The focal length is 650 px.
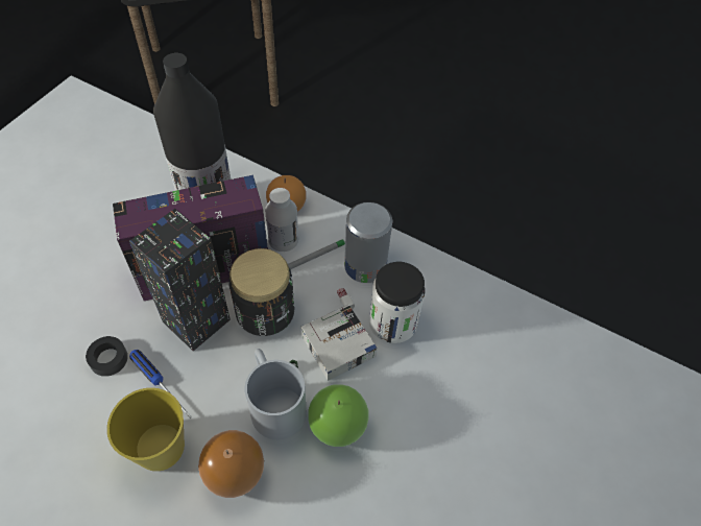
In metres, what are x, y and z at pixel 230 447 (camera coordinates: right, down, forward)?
(-0.145, 0.222, 0.780)

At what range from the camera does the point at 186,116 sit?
85.4 cm

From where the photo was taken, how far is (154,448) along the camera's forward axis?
846 millimetres

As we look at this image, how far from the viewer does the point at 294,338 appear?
95.0cm

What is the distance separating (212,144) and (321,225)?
9.62 inches

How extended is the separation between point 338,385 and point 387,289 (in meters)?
0.141

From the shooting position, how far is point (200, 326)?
35.68 inches

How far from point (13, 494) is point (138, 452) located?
6.27 inches

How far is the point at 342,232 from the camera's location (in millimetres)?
1065

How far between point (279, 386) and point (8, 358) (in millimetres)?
392

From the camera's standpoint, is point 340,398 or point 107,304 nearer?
point 340,398

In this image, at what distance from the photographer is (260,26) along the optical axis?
239.6cm

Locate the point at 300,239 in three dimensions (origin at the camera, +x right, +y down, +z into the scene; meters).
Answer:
(-0.081, -0.038, 1.054)

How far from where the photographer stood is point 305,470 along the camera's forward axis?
842 mm

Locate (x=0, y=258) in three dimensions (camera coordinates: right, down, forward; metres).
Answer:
(-0.555, -0.007, 1.014)

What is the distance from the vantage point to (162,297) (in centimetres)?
85.9

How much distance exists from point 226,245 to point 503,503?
0.504 metres

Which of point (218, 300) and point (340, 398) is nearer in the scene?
point (340, 398)

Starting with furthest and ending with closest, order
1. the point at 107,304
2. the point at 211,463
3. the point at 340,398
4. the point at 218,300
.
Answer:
the point at 107,304
the point at 218,300
the point at 340,398
the point at 211,463

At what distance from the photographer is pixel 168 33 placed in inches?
95.81

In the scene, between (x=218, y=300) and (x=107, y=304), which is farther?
(x=107, y=304)

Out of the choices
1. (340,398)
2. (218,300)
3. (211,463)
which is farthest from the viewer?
(218,300)

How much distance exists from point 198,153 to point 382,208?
0.886ft
